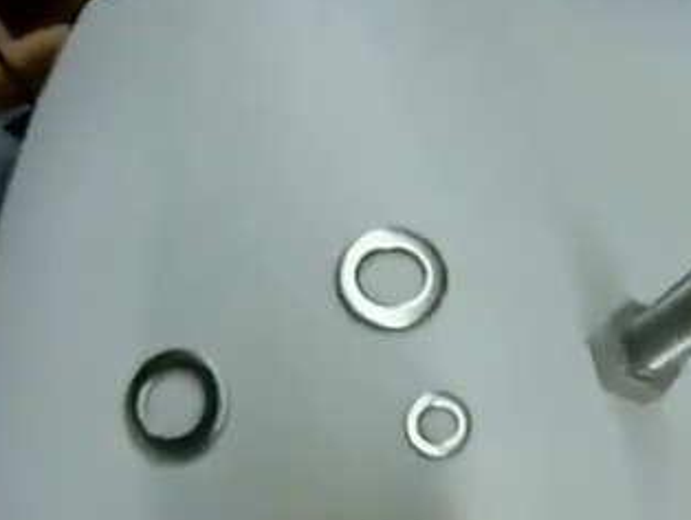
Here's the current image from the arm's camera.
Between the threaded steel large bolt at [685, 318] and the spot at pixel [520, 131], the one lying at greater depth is the spot at pixel [520, 131].
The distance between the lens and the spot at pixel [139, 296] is 6.2 in.
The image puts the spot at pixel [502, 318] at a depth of 5.7 in.
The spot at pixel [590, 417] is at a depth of 4.9 in.
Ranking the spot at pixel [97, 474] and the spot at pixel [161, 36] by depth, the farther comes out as the spot at pixel [161, 36].
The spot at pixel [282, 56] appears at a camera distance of 8.7 in.
